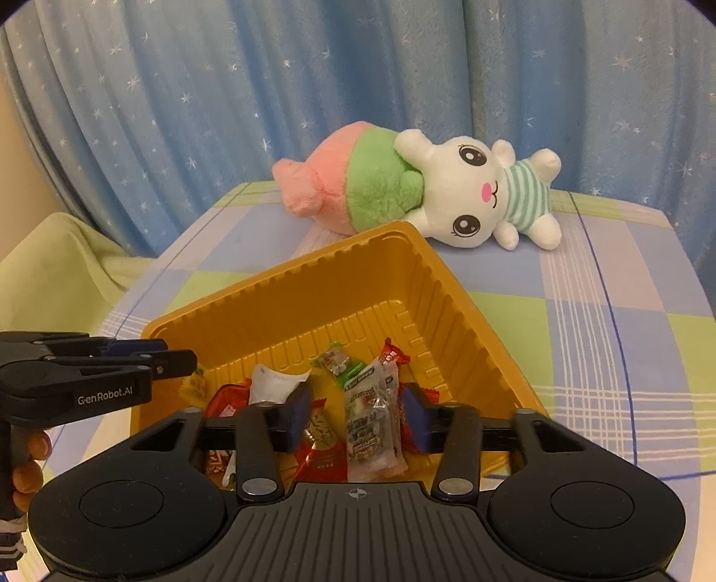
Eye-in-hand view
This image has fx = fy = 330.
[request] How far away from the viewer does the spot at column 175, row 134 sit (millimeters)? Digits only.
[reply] 642
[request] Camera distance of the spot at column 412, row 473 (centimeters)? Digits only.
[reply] 20.5
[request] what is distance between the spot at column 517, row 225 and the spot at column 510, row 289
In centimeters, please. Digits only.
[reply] 8.3
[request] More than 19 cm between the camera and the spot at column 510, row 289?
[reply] yes
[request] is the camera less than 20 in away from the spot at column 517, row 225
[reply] yes
